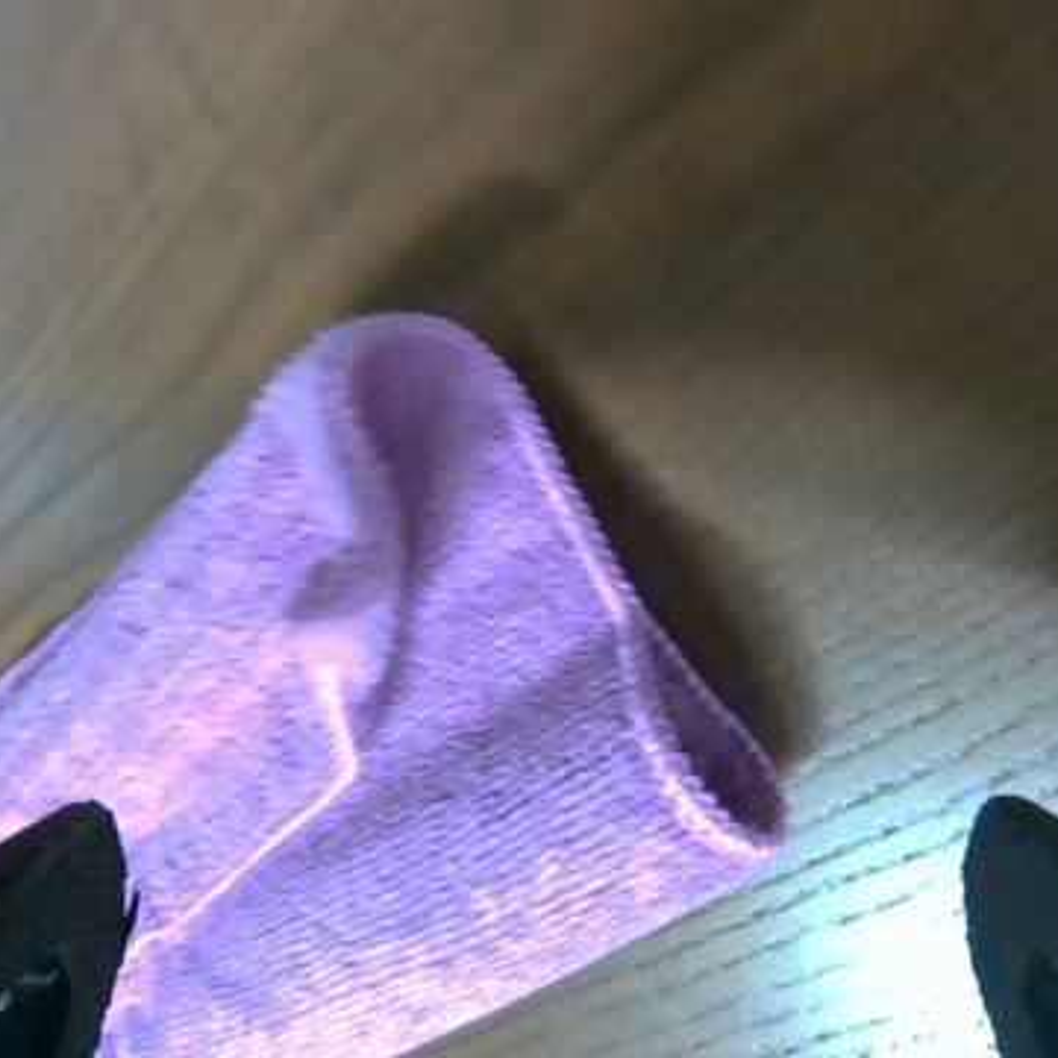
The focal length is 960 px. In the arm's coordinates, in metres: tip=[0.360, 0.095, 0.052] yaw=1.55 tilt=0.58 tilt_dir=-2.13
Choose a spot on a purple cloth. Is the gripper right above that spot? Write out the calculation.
Purple cloth: at (401, 739)
Where the gripper would land: (679, 746)
Gap right in the picture ≈ -0.053 m
Gap up in the picture ≈ -0.011 m
Picture right, in the arm's axes = (cos(yaw), sin(yaw)) = (cos(1.55), sin(1.55)) = (0.021, 1.000)
Picture up, in the arm's axes = (-sin(yaw), cos(yaw)) = (-1.000, 0.021)
Move = gap right × picture right + gap up × picture up = -0.053 × (0.021, 1.000) + (-0.011) × (-1.000, 0.021) = (0.010, -0.053) m
New position = tip + move = (0.360, 0.095) + (0.010, -0.053) = (0.370, 0.042) m
Length of the move = √(0.010² + (-0.053)²) = 0.054 m
Lined up (within 0.02 m)? 0.054 ≥ 0.02, so no
